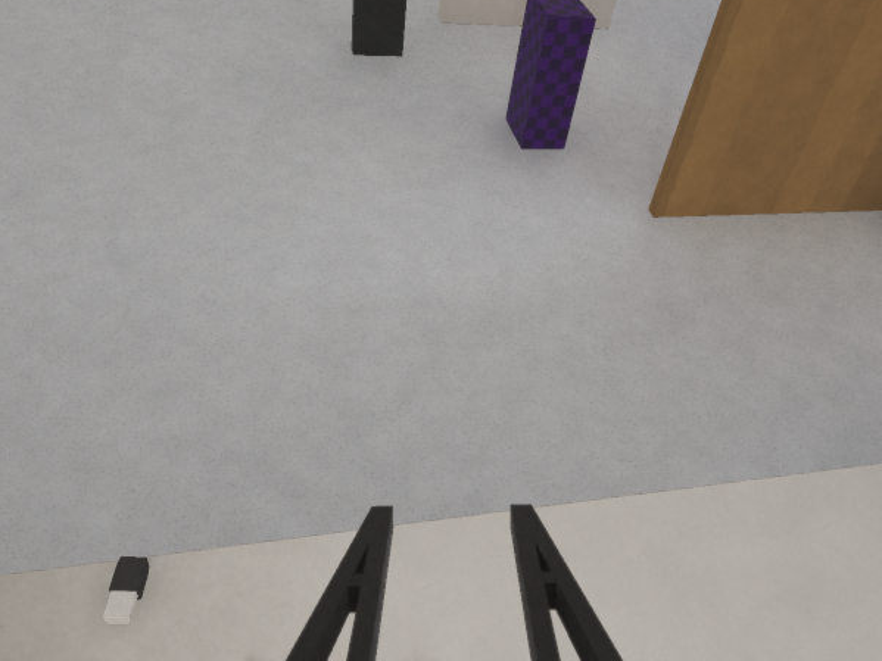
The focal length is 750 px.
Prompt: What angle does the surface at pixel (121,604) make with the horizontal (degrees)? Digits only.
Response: 0

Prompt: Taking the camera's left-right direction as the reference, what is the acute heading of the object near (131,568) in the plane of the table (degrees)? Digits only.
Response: 89

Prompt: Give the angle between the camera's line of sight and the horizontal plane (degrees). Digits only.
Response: 44

